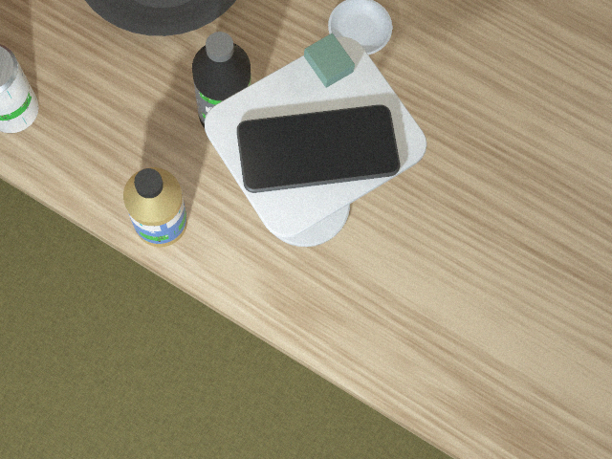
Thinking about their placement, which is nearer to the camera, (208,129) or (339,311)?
(208,129)

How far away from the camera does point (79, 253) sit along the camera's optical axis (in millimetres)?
1972

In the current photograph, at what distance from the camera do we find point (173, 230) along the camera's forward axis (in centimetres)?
115.4

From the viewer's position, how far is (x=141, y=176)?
1064 millimetres

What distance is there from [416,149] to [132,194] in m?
0.315

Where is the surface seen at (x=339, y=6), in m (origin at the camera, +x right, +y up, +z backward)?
(0.043, 0.285, -1.280)

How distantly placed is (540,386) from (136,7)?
2.250 ft

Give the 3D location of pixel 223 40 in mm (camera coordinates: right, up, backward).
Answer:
(-89, 203, -1071)

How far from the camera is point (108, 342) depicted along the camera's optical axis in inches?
75.80

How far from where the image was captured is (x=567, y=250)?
121.9cm

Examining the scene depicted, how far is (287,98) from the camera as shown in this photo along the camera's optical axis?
1006 millimetres

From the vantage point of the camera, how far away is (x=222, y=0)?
4.176 ft

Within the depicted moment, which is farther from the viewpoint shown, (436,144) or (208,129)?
(436,144)

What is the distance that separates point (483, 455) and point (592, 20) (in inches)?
22.74

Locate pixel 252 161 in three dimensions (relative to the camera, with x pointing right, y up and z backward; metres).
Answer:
(-0.052, 0.067, -0.977)

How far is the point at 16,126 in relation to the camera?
120.8 cm

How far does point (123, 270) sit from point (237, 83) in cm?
93.3

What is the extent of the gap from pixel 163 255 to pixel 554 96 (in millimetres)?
531

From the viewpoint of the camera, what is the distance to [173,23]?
126.3cm

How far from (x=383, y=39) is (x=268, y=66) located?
0.151 metres
